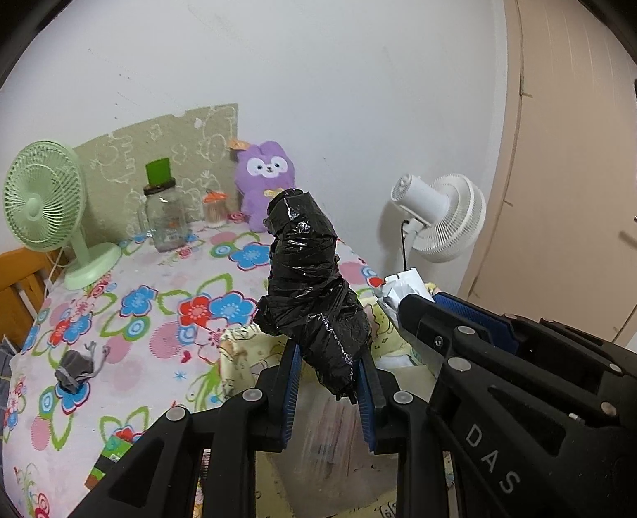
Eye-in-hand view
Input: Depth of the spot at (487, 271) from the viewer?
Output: around 104 centimetres
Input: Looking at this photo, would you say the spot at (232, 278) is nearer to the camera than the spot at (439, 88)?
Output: yes
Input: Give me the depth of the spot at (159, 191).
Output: around 40 centimetres
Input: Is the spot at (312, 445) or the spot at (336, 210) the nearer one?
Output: the spot at (312, 445)
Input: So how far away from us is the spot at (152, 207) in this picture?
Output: around 41 centimetres
